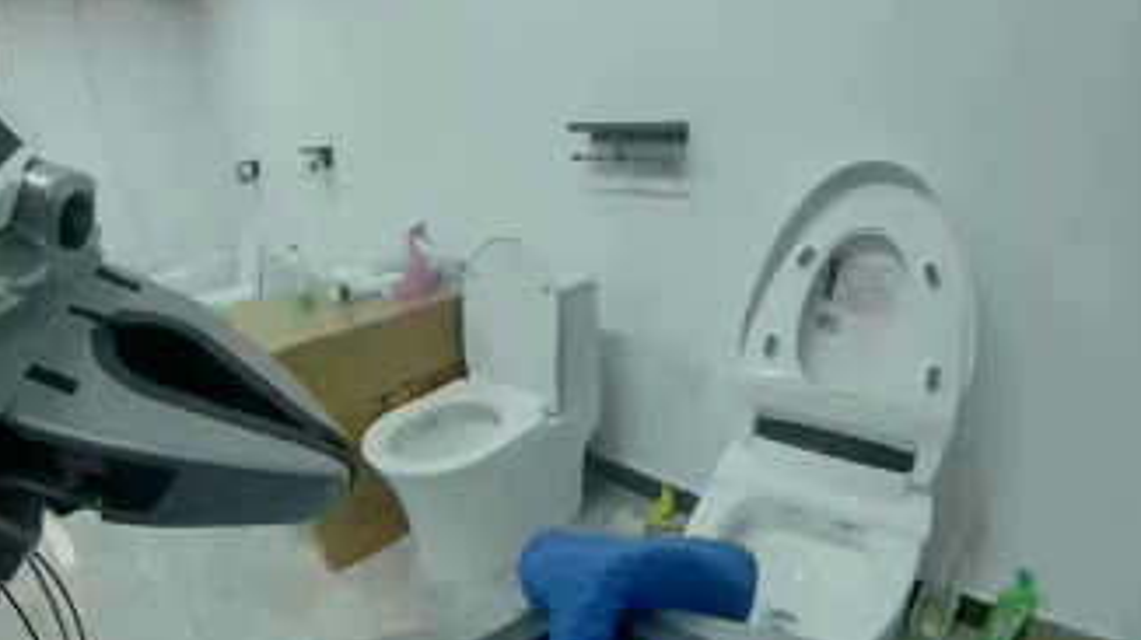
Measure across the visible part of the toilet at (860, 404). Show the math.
Real size ≈ 40.3 cm
Edge pixels: (738, 371), (951, 429)
Size in the image = sqrt((951 - 738)^2 + (429 - 371)^2) = 221 px
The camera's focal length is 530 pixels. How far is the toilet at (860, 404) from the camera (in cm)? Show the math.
Depth = focal length * real size / size in the image = 530 * 40.3 / 221 = 96.6 cm
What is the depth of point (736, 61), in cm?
107.0
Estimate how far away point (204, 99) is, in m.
3.39
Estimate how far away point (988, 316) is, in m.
0.90
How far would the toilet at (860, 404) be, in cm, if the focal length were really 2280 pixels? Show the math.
Depth = focal length * real size / size in the image = 2280 * 40.3 / 221 = 415.8 cm
